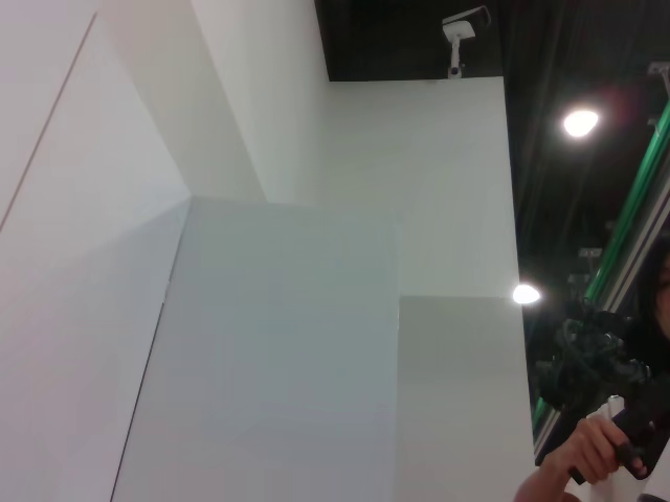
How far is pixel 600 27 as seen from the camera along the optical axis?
11.057 ft

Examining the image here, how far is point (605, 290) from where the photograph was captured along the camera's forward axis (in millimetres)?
4364

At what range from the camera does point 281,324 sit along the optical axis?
3.404ft

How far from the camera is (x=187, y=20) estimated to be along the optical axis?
45.62 inches

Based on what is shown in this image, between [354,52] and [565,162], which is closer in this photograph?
[354,52]

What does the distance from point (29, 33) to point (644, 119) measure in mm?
3892

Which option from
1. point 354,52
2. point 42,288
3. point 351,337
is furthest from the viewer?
point 354,52

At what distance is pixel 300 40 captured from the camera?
6.942ft

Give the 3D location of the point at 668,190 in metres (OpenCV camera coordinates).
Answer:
(1.726, -0.321, 3.269)

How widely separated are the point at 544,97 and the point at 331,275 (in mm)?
3207

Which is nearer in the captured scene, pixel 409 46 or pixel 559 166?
pixel 409 46

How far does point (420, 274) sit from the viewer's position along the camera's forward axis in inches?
85.33

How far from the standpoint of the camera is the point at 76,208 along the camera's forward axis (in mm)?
793

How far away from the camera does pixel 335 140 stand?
8.158ft

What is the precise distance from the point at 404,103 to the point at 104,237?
1907mm

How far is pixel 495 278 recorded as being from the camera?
2.15 m

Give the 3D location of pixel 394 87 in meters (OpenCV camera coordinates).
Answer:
(0.270, -0.683, 2.615)

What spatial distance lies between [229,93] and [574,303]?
882 millimetres

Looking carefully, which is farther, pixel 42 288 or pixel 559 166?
pixel 559 166

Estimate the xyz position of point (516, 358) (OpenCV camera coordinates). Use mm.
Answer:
(588, 326, 2000)

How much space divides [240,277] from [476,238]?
4.374 feet

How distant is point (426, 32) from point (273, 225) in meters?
1.72

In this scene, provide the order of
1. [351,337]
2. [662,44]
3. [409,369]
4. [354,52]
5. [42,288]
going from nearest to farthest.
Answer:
1. [42,288]
2. [351,337]
3. [409,369]
4. [354,52]
5. [662,44]
